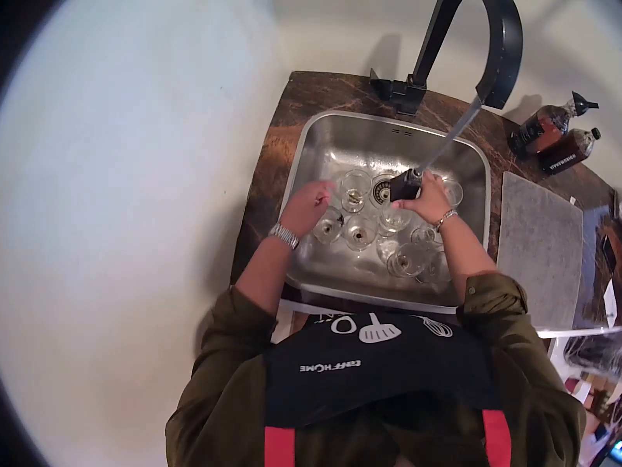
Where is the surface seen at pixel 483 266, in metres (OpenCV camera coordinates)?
(0.271, 0.051, 0.305)

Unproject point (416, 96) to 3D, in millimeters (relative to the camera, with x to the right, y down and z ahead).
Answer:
(225, -312, 434)

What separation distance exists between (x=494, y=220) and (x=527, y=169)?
8.95 inches

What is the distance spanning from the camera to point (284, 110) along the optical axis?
1.816 ft

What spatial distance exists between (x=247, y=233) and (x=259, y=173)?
14.1 cm

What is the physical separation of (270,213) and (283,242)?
0.137m

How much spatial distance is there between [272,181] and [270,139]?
0.112 metres

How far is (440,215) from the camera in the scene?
379 mm

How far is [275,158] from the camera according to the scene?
53.5 centimetres

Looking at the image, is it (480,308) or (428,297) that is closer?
(480,308)

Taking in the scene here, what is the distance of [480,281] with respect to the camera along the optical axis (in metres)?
0.286

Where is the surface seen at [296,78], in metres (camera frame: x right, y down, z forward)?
(-0.055, -0.431, 0.565)

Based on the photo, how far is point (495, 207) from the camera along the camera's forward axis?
44.1 centimetres

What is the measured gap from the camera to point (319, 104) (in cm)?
54.2

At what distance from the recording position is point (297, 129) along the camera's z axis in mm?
537

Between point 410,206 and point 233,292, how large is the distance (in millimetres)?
348

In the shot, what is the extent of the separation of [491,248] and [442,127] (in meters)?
0.320

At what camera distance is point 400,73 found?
489mm

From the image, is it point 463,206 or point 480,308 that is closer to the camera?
point 480,308

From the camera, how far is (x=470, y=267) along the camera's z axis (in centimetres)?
30.8
